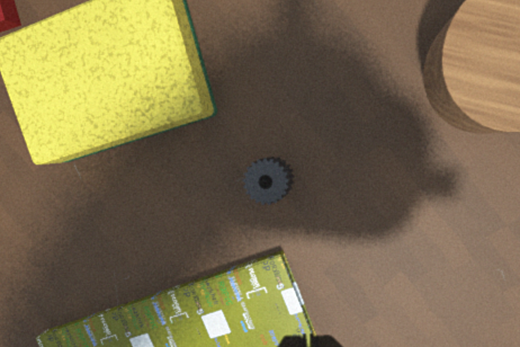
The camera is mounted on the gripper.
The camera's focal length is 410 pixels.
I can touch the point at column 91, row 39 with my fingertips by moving four inches to the left, four inches up and four inches forward.
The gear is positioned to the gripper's left.
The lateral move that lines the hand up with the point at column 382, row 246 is two inches to the right.
